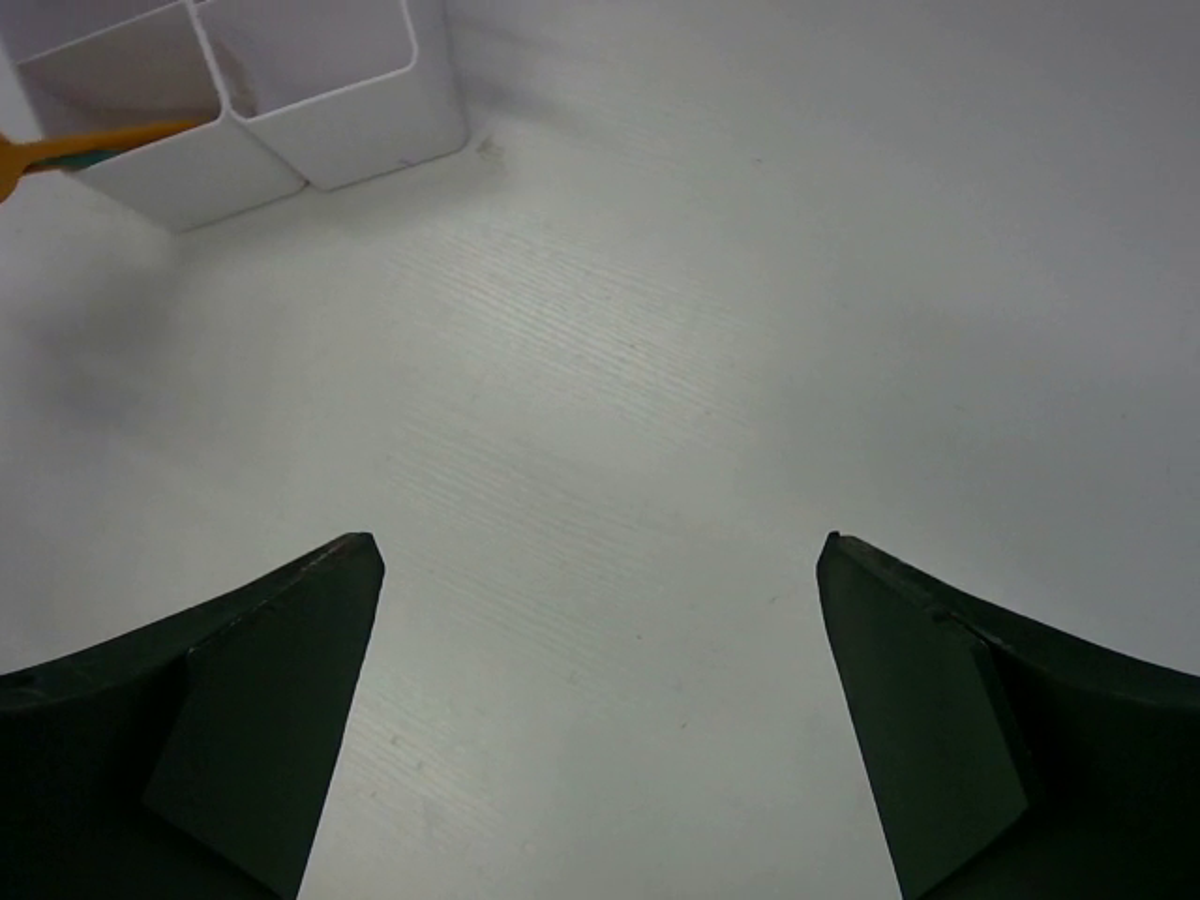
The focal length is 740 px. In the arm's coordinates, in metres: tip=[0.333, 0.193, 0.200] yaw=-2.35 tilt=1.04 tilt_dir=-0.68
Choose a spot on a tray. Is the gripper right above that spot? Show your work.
Tray: at (347, 132)
Where the gripper would land: (671, 564)
Error right in the image ~ -0.149 m
Error up in the image ~ 0.209 m
Image right, in the arm's axes = (cos(yaw), sin(yaw)) = (cos(-2.35), sin(-2.35)) = (-0.703, -0.711)
Image up, in the arm's axes = (-sin(yaw), cos(yaw)) = (0.711, -0.703)
Move = error right * image right + error up * image up = -0.149 * (-0.703, -0.711) + 0.209 * (0.711, -0.703) = (0.253, -0.041) m
Goal = tip + move = (0.333, 0.193) + (0.253, -0.041) = (0.586, 0.152) m
Distance to move = sqrt(0.253**2 + (-0.041)**2) = 0.256 m
Lined up (within 0.02 m)? 0.256 >= 0.02, so no
